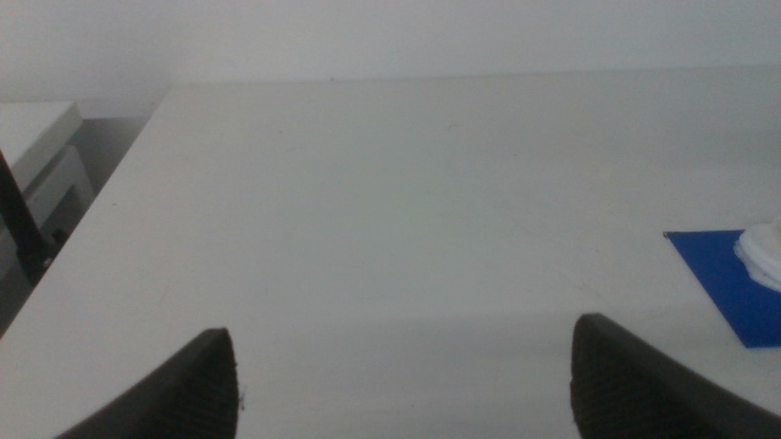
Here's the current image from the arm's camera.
Query: Straight-line distance, gripper fingertips to the shoe at column 762, row 249?
Result: 303 millimetres
